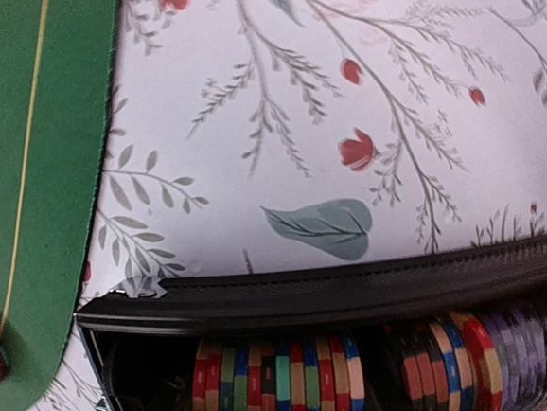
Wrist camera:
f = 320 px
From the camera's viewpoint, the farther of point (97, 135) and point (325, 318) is point (97, 135).
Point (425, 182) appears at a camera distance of 9.4 cm.
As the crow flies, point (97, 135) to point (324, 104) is 7.3 cm.
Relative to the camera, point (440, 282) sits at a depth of 7.6 cm.
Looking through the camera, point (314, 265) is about 10.0 cm away.
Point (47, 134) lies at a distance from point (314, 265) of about 10.4 cm.
